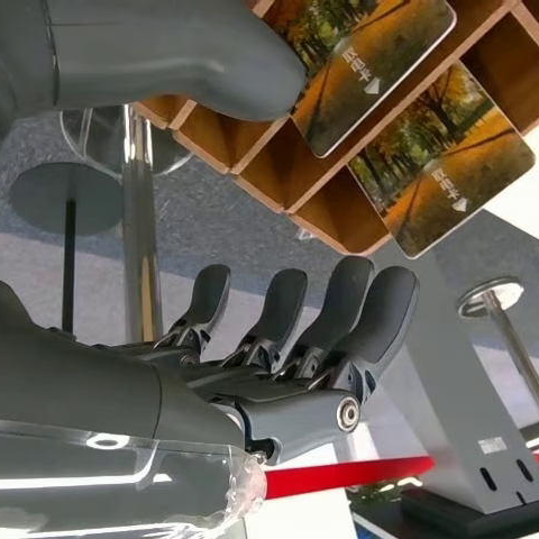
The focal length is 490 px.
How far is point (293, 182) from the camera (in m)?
0.185
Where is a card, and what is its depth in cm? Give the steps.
Pixel: (450, 154)
Endpoints: (376, 210), (500, 110)
Span in the image = sqrt((500 - 376)^2 + (210 - 110)^2) = 159 px
Real span: about 5.2 cm
Distance = focal length * real span / span in the image = 490 * 5.2 / 159 = 16.0 cm
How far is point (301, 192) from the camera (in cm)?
18.1
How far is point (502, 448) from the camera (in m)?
1.060
